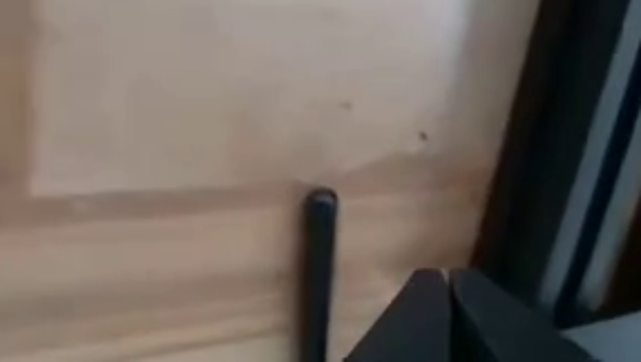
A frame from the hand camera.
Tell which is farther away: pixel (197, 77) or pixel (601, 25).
pixel (601, 25)

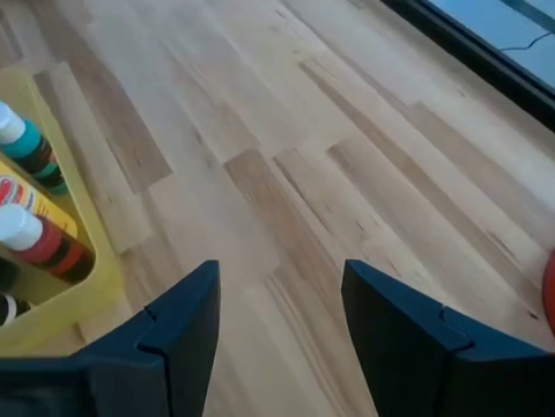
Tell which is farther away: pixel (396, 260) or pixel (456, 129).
pixel (456, 129)

